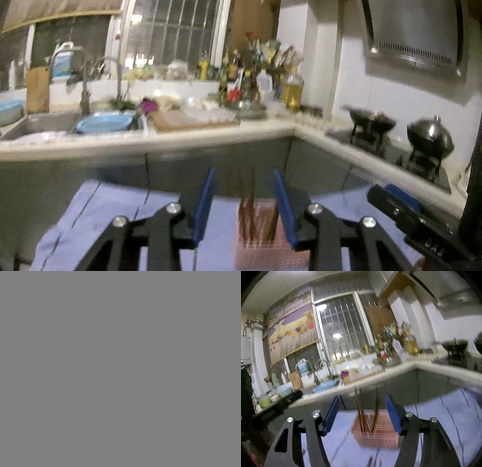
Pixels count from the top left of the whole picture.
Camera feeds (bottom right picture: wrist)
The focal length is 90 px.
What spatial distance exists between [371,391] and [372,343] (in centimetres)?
79.9

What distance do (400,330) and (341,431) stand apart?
1.243 meters

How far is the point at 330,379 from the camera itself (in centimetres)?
108.1

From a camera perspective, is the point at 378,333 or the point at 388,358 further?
the point at 378,333

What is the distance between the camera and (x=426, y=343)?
945 mm

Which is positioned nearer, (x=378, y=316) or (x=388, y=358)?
(x=388, y=358)

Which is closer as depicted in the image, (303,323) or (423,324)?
(423,324)

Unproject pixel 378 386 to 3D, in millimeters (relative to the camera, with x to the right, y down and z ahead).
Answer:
(132, 102, 741)

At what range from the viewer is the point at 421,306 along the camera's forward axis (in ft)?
2.437

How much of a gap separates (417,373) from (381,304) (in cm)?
125.8

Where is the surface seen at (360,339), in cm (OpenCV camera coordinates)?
(-2.7, -55.2, 140.8)

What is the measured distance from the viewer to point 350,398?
72.8cm

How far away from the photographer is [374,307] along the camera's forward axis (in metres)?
1.195

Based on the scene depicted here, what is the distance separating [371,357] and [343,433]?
100.3 centimetres

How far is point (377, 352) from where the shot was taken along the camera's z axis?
3.960ft

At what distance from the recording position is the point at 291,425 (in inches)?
2.08

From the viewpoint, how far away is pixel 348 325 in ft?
4.403
